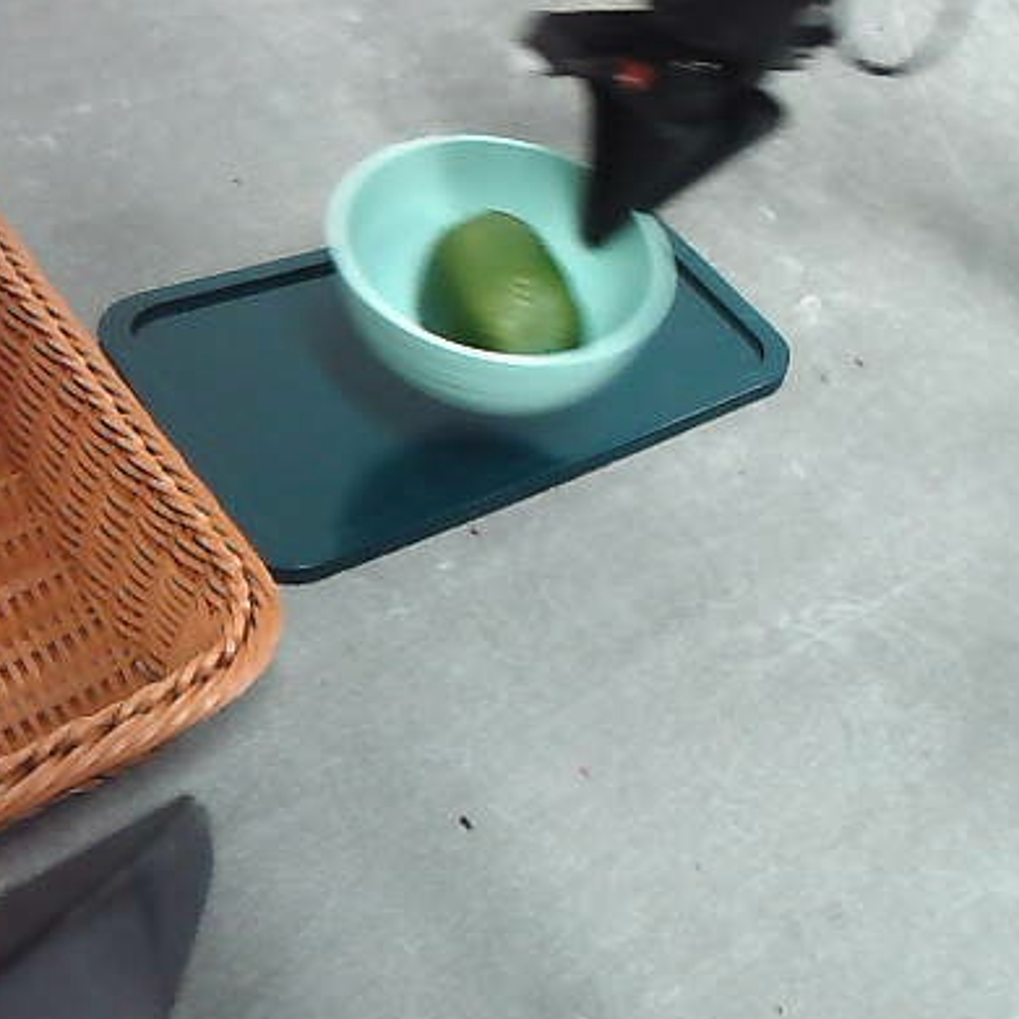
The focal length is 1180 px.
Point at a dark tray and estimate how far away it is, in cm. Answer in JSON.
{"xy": [243, 410], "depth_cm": 47.4}
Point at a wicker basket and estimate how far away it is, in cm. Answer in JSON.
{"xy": [35, 616], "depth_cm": 38.9}
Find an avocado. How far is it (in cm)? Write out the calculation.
Location: (499, 285)
Endpoints: (420, 284), (566, 284)
Size in pixels = 566 - 420 = 146 px
Real size ~ 5.8 cm
Distance from the camera = focal length * real size / size in pixels = 1180 * 5.8 / 146 = 46.9 cm
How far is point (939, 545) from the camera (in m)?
0.50
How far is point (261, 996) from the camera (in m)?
0.34
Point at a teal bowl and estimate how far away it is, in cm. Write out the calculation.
Location: (384, 199)
Endpoints: (358, 166), (622, 373)
Size in pixels = sqrt((622 - 358)**2 + (373 - 166)**2) = 335 px
Real size ~ 12.7 cm
Distance from the camera = focal length * real size / size in pixels = 1180 * 12.7 / 335 = 44.7 cm
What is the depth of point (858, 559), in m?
0.49
